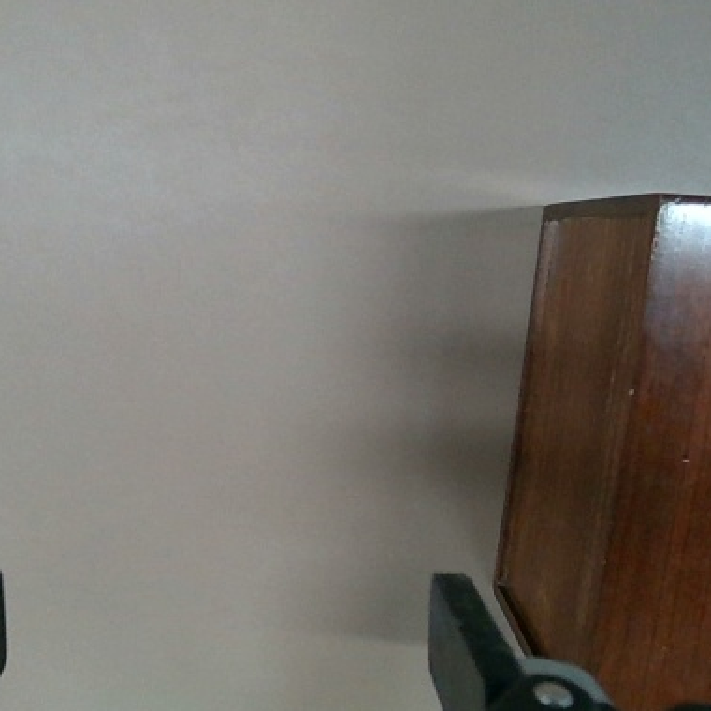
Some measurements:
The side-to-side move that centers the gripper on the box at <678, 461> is twenty-five centimetres right.
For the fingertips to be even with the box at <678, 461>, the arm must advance twenty-five centimetres.
